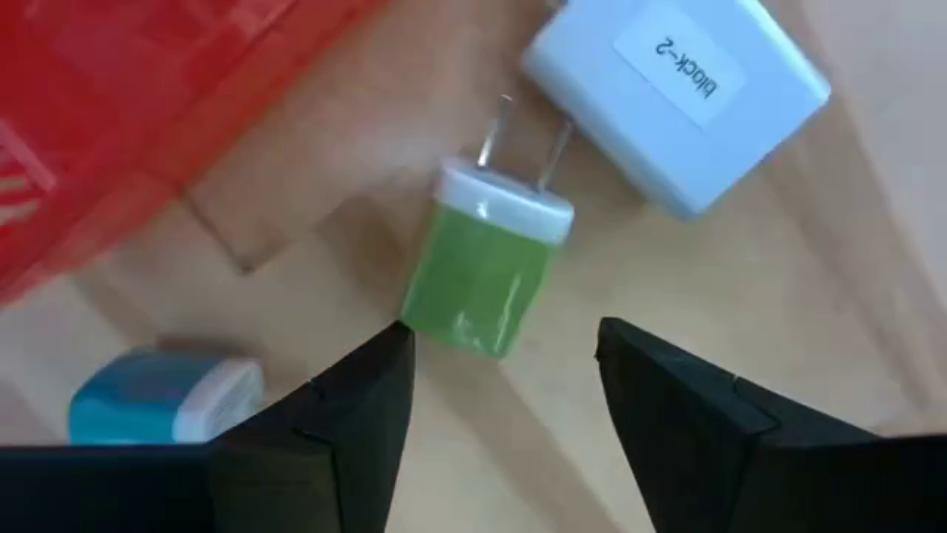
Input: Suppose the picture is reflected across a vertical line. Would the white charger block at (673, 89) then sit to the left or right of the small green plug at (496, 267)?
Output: left
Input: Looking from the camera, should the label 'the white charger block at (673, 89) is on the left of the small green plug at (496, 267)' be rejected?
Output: yes
